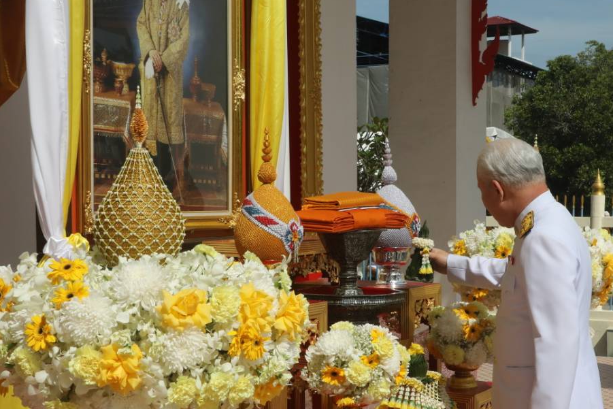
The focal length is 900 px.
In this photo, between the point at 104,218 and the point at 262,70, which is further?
the point at 262,70

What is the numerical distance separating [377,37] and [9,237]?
15.3 metres

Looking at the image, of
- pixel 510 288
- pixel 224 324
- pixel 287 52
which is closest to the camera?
pixel 224 324

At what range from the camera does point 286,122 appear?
13.4ft

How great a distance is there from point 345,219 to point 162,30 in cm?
129

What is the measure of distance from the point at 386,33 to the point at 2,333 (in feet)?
55.0

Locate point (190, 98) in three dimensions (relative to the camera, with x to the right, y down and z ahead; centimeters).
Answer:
(-50, -46, 399)

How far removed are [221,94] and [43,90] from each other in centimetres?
132

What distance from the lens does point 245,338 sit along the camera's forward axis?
1.82 meters

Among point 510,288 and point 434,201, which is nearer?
point 510,288

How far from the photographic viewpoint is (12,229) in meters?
3.70

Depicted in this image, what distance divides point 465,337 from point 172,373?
1818mm

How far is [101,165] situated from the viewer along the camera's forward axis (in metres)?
3.57

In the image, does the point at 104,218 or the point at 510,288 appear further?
the point at 510,288

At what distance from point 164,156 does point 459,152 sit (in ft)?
17.1

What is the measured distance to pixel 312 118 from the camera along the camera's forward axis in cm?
502

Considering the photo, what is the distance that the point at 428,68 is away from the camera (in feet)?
28.4

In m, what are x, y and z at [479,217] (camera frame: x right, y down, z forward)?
(1.78, 0.13, 9.18)

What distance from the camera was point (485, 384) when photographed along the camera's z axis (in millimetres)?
3531

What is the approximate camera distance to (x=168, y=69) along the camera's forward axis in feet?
12.7

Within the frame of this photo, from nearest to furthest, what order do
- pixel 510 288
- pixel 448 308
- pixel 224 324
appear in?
pixel 224 324 → pixel 510 288 → pixel 448 308

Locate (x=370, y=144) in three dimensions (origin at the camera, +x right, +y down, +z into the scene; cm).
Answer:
(93, -87, 1312)

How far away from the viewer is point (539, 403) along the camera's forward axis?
8.14ft
